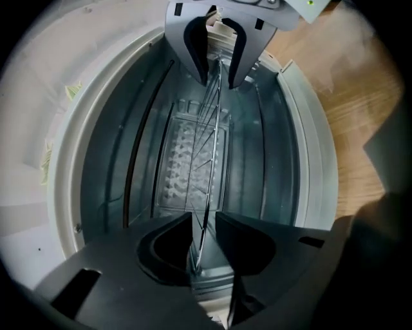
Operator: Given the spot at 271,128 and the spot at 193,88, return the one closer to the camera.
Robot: The spot at 271,128 is the nearer one.
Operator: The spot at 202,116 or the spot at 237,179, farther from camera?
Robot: The spot at 202,116, by depth.
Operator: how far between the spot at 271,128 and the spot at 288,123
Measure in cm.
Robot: I get 3.3 cm.
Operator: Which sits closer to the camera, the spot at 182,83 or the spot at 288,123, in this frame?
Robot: The spot at 288,123 is nearer.
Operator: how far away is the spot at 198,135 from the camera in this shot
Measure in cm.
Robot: Roughly 31.5 cm from the viewpoint.
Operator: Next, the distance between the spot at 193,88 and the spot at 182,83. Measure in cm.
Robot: About 3.0 cm apart.
